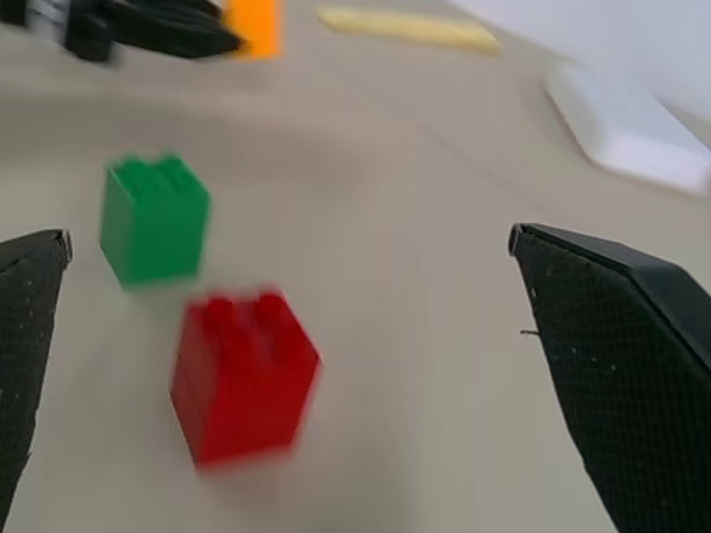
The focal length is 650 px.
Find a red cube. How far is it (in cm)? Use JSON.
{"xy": [243, 373], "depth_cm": 17.1}
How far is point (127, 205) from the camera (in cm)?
23.7
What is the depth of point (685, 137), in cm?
47.8
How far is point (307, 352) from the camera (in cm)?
18.0
